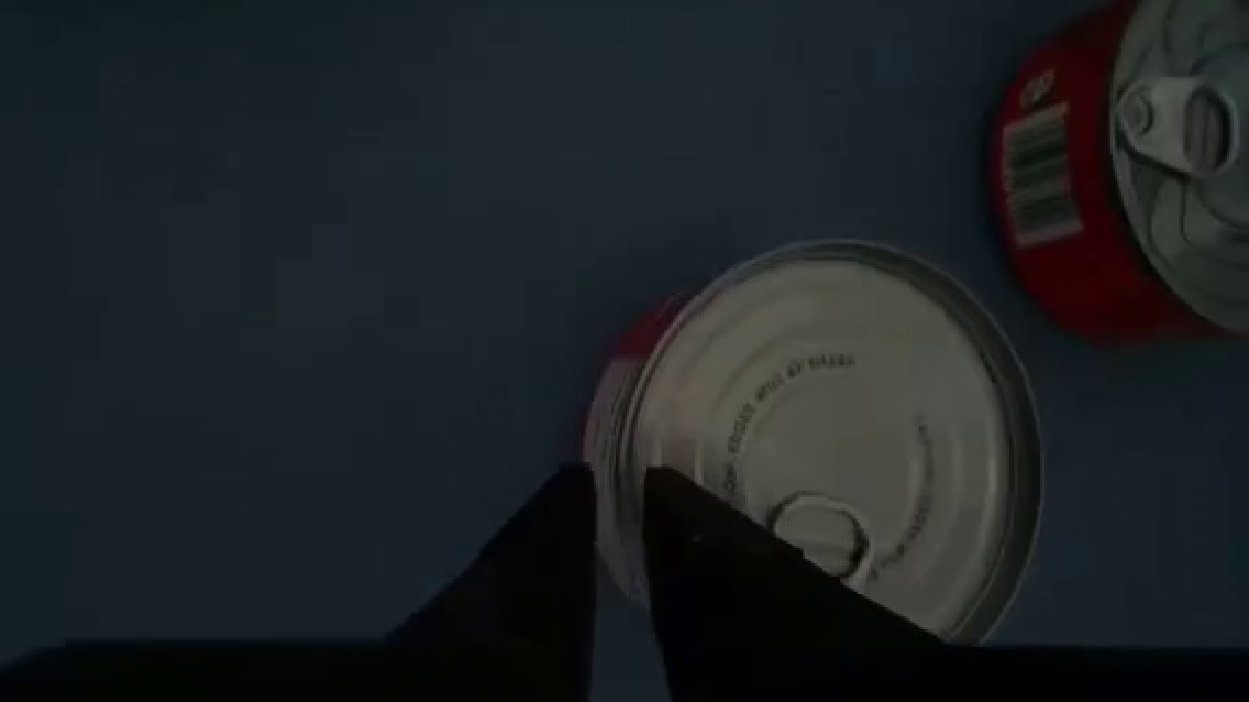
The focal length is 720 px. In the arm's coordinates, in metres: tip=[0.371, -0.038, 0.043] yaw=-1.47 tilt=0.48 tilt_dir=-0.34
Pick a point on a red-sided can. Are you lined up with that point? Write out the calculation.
Red-sided can: at (823, 430)
Where the gripper would land: (570, 488)
Gap right in the picture ≈ 0.038 m
Gap up in the picture ≈ 0.012 m
Picture right, in the arm's axes = (cos(yaw), sin(yaw)) = (cos(-1.47), sin(-1.47)) = (0.101, -0.995)
Picture up, in the arm's axes = (-sin(yaw), cos(yaw)) = (0.995, 0.101)
Move = gap right × picture right + gap up × picture up = 0.038 × (0.101, -0.995) + 0.012 × (0.995, 0.101) = (0.016, -0.037) m
Goal = tip + move = (0.371, -0.038) + (0.016, -0.037) = (0.387, -0.075) m
Distance to move = √(0.016² + (-0.037)²) = 0.040 m
Lined up (within 0.02 m)? 0.040 ≥ 0.02, so no
